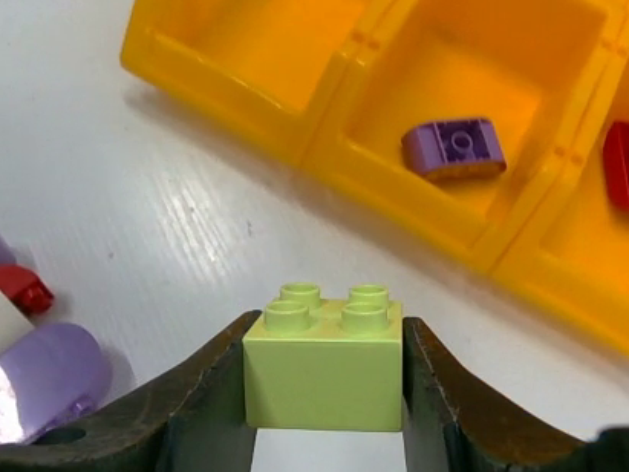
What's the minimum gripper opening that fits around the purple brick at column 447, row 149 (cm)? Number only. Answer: 3.6
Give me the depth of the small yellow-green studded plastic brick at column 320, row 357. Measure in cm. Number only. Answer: 11.8
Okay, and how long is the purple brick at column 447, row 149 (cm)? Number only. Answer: 5.9
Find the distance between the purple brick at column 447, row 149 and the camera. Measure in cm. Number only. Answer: 37.1
